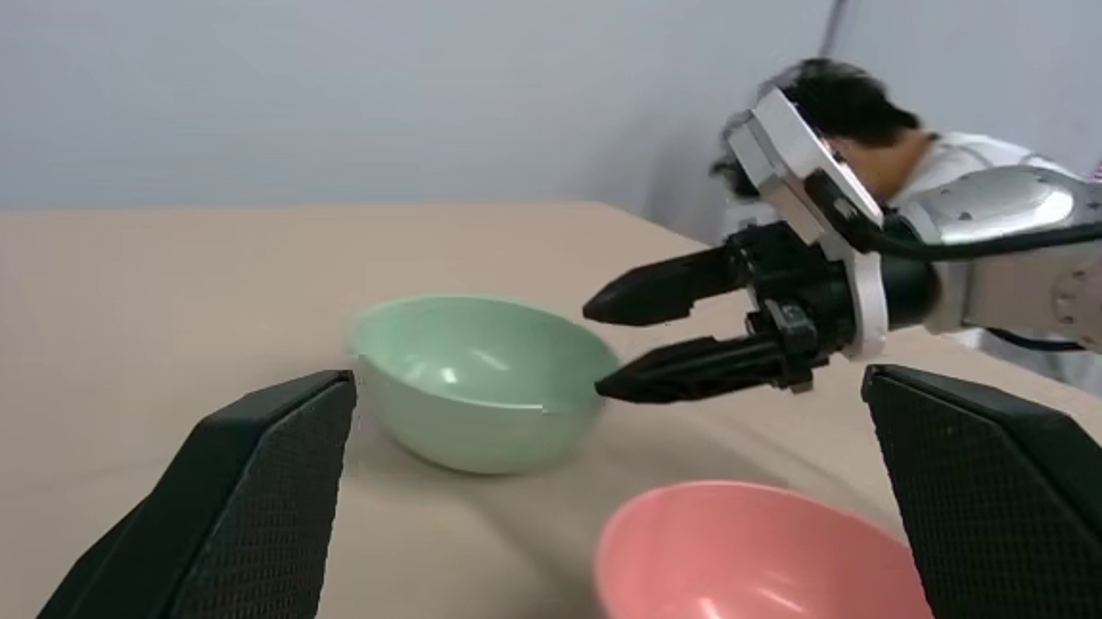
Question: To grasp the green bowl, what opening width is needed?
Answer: ~11.5 cm

